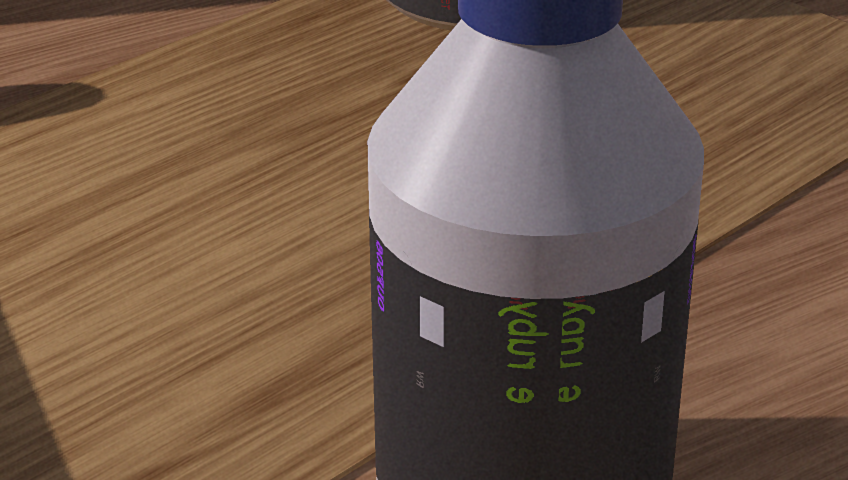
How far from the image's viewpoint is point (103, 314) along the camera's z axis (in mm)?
436

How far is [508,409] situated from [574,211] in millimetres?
44

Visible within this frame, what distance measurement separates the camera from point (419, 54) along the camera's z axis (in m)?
0.559

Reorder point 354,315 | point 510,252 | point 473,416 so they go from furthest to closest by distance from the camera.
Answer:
point 354,315 → point 473,416 → point 510,252

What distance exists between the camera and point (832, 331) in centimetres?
43.1

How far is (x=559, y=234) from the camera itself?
29.5 centimetres

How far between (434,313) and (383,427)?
0.043m

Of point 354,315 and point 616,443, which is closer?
point 616,443

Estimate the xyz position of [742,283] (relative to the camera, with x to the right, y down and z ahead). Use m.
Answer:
(0.085, 0.012, 0.449)

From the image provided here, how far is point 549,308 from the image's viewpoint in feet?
0.997

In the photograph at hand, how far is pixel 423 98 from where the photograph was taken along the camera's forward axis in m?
0.309

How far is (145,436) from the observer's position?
394mm

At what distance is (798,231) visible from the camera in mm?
470

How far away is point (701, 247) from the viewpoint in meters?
0.461

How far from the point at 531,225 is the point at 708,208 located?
0.192m

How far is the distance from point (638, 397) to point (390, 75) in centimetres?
24.4

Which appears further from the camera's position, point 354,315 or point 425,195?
point 354,315

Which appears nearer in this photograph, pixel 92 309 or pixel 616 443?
pixel 616 443

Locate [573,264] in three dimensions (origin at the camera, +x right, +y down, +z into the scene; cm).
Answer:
(2.7, 0.4, 29.9)

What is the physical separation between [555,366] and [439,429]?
0.098 ft

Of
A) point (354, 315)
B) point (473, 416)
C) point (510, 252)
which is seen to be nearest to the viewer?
point (510, 252)

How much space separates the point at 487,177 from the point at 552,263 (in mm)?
19

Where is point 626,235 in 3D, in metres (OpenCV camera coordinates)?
(0.036, -0.001, 0.299)
